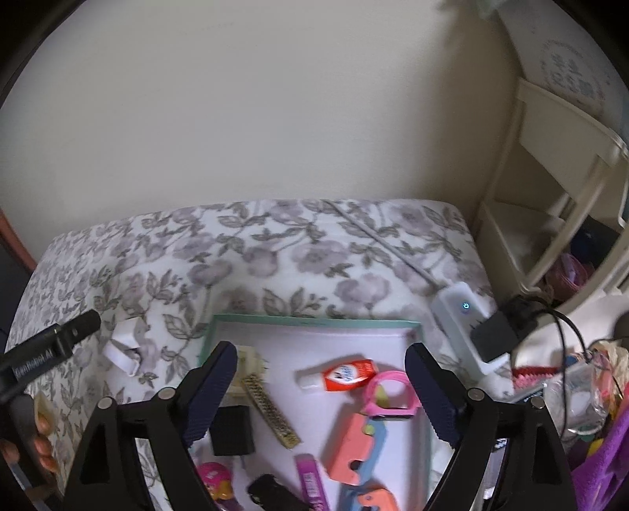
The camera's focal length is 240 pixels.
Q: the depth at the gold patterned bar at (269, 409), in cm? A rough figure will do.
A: 19 cm
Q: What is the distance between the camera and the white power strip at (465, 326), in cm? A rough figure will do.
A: 23 cm
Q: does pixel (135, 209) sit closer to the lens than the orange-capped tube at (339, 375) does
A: no
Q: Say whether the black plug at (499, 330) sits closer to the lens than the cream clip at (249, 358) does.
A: yes
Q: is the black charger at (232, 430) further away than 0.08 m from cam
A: yes
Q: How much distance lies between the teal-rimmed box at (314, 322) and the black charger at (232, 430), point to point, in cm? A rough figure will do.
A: 14 cm
